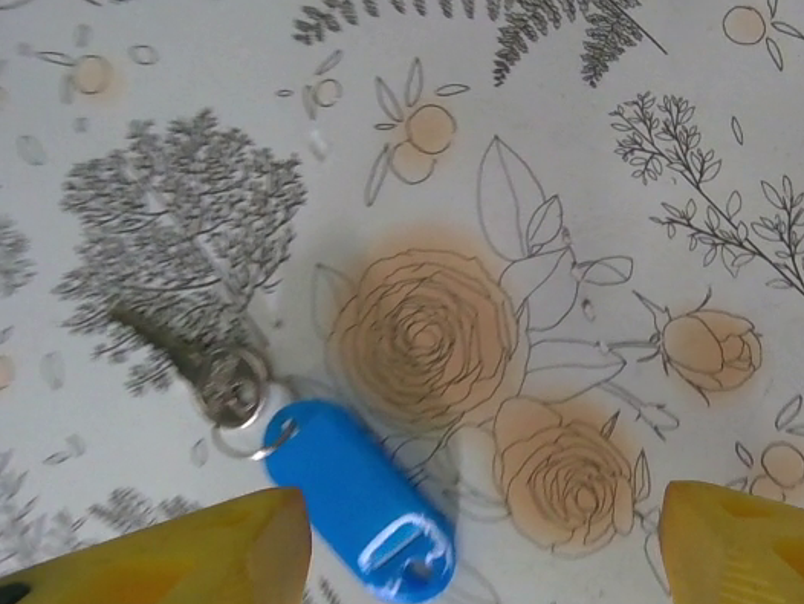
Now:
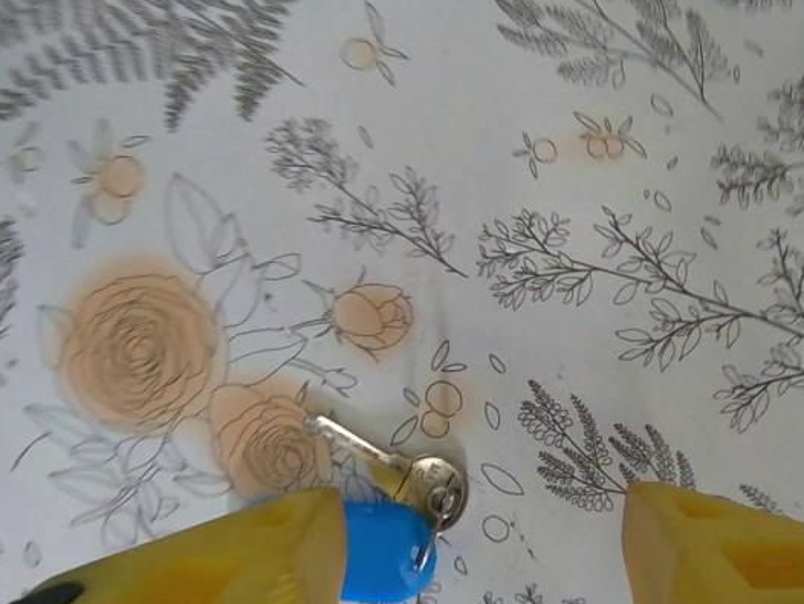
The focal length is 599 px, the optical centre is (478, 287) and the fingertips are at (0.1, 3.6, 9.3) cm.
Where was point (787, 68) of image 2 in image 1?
out of view
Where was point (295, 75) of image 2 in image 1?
[659, 39]
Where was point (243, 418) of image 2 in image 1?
[535, 439]
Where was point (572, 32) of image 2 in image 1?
out of view
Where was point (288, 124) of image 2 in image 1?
[641, 99]
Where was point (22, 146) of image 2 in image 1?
[321, 76]
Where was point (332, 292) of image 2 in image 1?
[666, 312]
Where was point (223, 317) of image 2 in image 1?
[529, 317]
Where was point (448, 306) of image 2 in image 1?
out of view
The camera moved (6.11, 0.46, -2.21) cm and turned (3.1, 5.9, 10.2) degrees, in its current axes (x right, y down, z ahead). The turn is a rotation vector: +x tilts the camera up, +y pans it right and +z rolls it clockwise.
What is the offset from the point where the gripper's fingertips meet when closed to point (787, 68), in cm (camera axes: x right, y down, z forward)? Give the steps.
In image 1: out of view, so can't triangulate
Estimated depth ≈ 14.5 cm
Right of the camera ≈ 7.6 cm
Down from the camera ≈ -5.4 cm
Offset = (right, down, depth) - fingertips = (7.6, -5.4, 14.5) - (0.1, 3.6, 9.3) = (7.5, -9.0, 5.2) cm
If I closed now, would that point be between the fingertips? no
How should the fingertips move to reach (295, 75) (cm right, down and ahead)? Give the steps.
In image 1: (659, 39)
Lens distortion: small
Corrected for the turn = (659, 39) rotated by (-3.1, -5.9, -10.2) degrees = (549, 59)
Disparity in x = 549 - 295 = 254 px
Pixels from centre = 549 - 478 = 71 px
Depth = (focal length * move right - pixels from centre * move ahead) / disparity = (599 * 6.11 - 71 * (-2.21)) / 254 = (3659.89 - (-156.91)) / 254 = 3816.8 / 254 = 15.0 cm
Right of the camera = (x - centre x) * depth / focal length = (295 - 478) * 15.0 / 599 = -4.6 cm
Down from the camera = (y - centre y) * depth / focal length = (75 - 287) * 15.0 / 599 = -5.3 cm
Offset = (right, down, depth) - fingertips = (-4.6, -5.3, 15.0) - (0.1, 3.6, 9.3) = (-4.7, -8.9, 5.7) cm
If I closed now, would that point be between the fingertips? no
